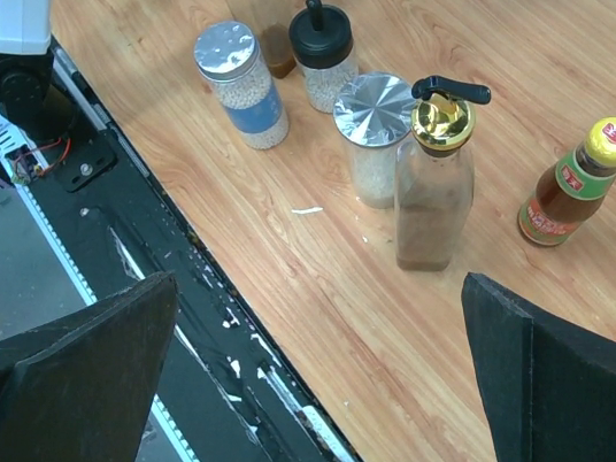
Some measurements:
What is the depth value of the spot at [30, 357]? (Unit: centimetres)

8.4

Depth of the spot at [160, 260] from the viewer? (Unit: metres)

0.555

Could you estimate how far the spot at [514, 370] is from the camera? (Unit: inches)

4.0

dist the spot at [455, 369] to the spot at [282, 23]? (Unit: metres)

0.396

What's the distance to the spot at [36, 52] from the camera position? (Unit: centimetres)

50.1

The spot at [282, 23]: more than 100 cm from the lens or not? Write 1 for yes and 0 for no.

0

